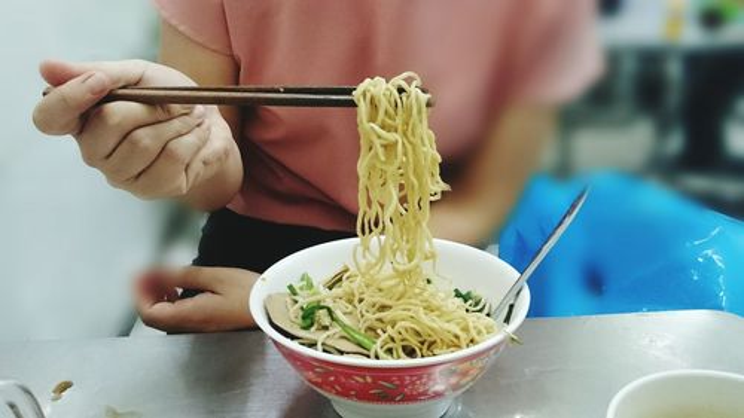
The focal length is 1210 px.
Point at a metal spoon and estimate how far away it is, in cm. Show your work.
Location: (539, 258)
Edge pixels: (494, 319), (588, 188)
Apparent size = √((588 − 494)² + (319 − 188)²) = 161 px
Actual size ≈ 9.6 cm
Depth = focal length × actual size / apparent size = 1210 × 9.6 / 161 = 72.1 cm
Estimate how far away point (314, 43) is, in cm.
93.9
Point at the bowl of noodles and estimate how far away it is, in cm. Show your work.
Location: (390, 281)
Edge pixels: (381, 415), (405, 73)
Apparent size = √((405 − 381)² + (415 − 73)²) = 343 px
Actual size ≈ 20.8 cm
Depth = focal length × actual size / apparent size = 1210 × 20.8 / 343 = 73.4 cm
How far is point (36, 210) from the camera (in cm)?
107.3
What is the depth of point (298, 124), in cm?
93.5
